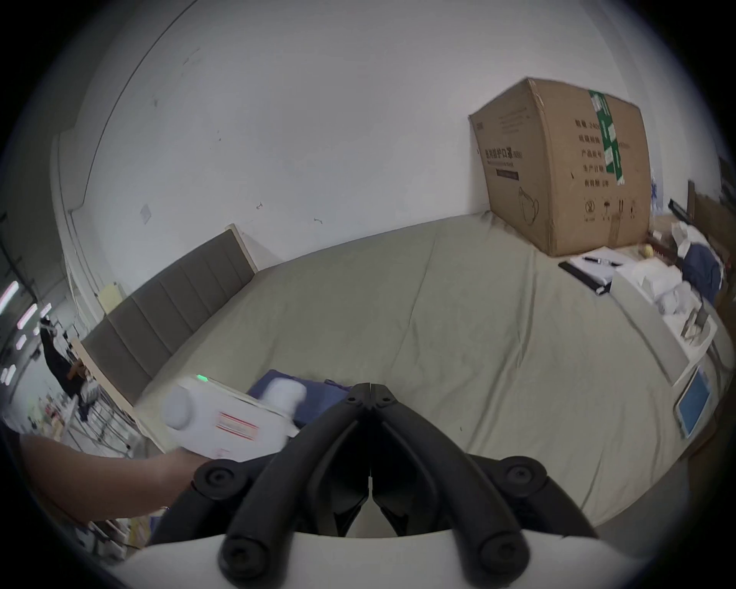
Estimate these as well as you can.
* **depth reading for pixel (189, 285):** 87.4 cm
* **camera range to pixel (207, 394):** 13.5 cm
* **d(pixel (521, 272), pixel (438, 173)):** 71.7 cm
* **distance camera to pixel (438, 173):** 93.7 cm
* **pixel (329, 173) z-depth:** 101.9 cm
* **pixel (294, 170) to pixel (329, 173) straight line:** 20.0 cm
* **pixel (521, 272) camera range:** 46.9 cm
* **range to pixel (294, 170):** 102.3 cm
